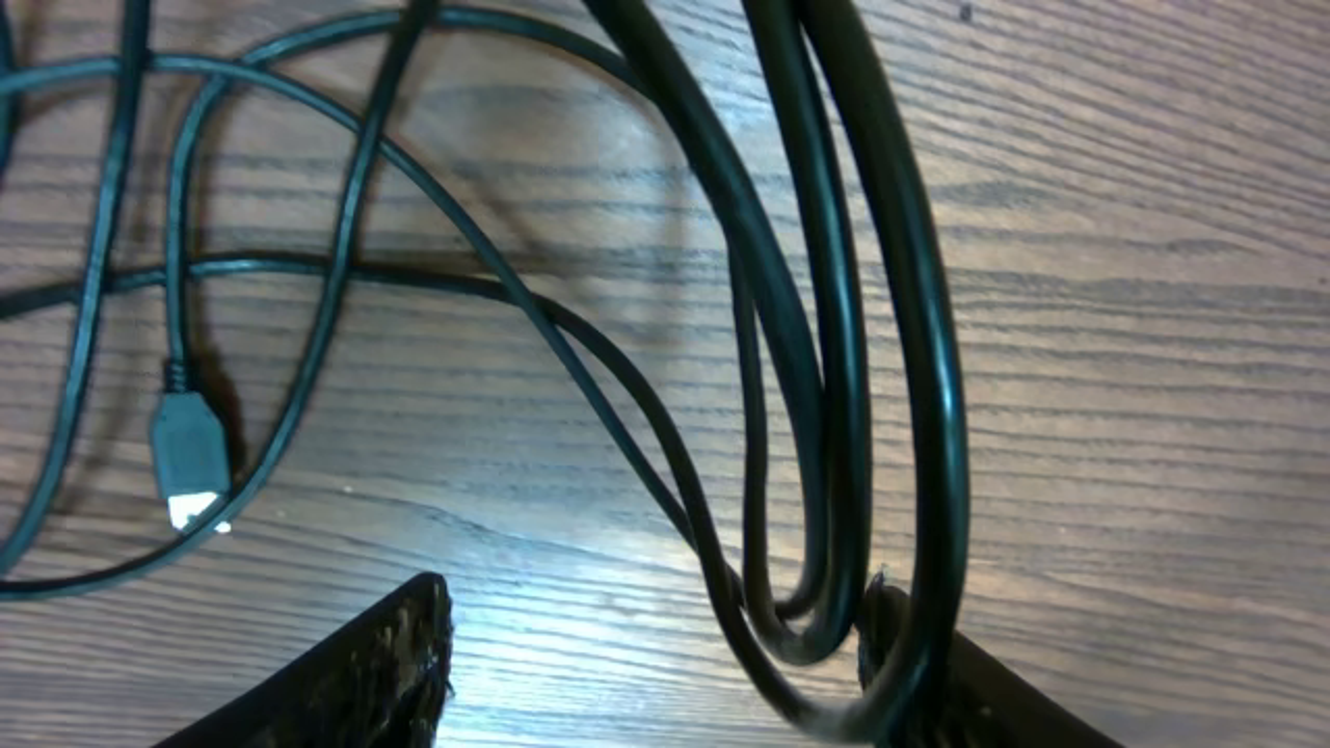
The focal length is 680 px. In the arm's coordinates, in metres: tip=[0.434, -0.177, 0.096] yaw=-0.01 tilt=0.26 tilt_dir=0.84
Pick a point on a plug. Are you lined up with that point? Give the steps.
Plug: at (192, 466)
Where the gripper would land: (602, 405)
Offset right in the picture: about -0.104 m
Offset up in the picture: about -0.010 m
Picture right, in the arm's axes = (cos(yaw), sin(yaw)) = (cos(-0.01), sin(-0.01)) = (1.000, -0.010)
Picture up, in the arm's axes = (-sin(yaw), cos(yaw)) = (0.010, 1.000)
Move = offset right * picture right + offset up * picture up = -0.104 * (1.000, -0.010) + (-0.010) * (0.010, 1.000) = (-0.104, -0.009) m
Goal = tip + move = (0.434, -0.177) + (-0.104, -0.009) = (0.330, -0.186) m
Length of the move = sqrt((-0.104)^2 + (-0.009)^2) = 0.104 m
Lined up (within 0.02 m)? 0.104 >= 0.02, so no
